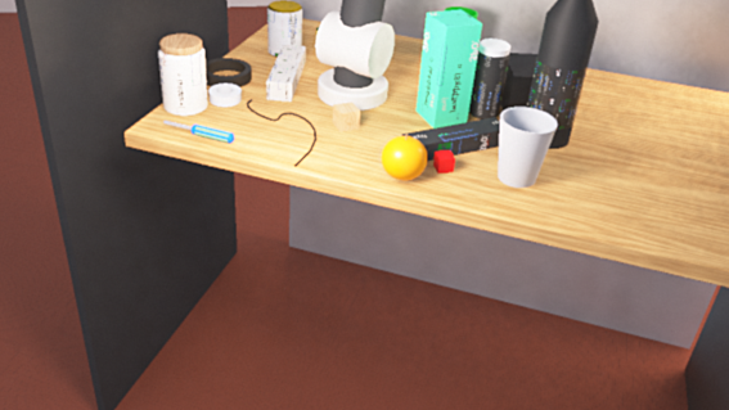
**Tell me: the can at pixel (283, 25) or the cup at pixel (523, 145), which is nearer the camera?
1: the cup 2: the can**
1

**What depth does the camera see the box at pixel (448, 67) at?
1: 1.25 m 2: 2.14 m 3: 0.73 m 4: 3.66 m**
1

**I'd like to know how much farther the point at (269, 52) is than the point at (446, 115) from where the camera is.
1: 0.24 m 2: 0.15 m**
1

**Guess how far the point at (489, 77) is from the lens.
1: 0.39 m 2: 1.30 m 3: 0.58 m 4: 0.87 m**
2

